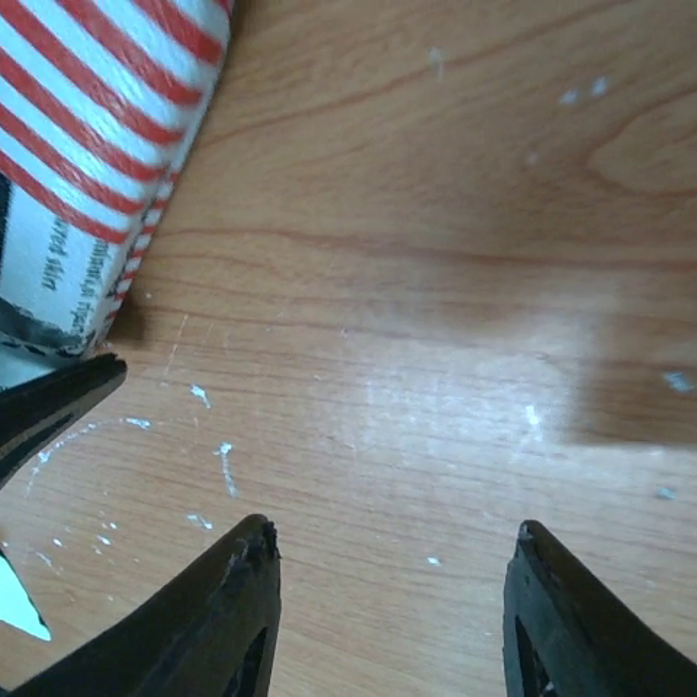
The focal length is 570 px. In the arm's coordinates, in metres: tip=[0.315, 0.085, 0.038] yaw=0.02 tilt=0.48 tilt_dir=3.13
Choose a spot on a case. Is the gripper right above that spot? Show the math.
Case: pixel (54, 131)
Where the gripper would land: (462, 443)
Gap right in the image ≈ -0.064 m
Gap up in the image ≈ 0.062 m
Image right, in the arm's axes = (cos(yaw), sin(yaw)) = (cos(0.02), sin(0.02)) = (1.000, 0.020)
Image up, in the arm's axes = (-sin(yaw), cos(yaw)) = (-0.020, 1.000)
Move = gap right × image right + gap up × image up = -0.064 × (1.000, 0.020) + 0.062 × (-0.020, 1.000) = (-0.065, 0.061) m
New position = tip + move = (0.315, 0.085) + (-0.065, 0.061) = (0.250, 0.146) m
Distance to move = √((-0.065)² + 0.061²) = 0.089 m
Lined up (within 0.02 m)? 0.089 ≥ 0.02, so no
